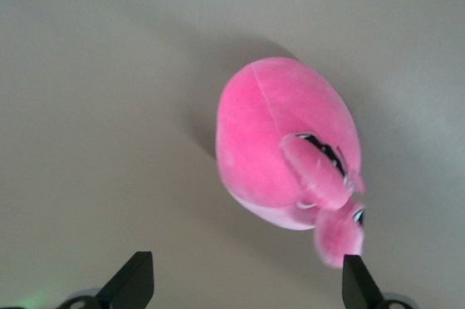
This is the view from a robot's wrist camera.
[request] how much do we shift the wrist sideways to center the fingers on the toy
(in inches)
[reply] 1.0 inches to the right
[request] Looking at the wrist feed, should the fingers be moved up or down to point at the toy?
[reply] up
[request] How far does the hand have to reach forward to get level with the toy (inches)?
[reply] 2.5 inches
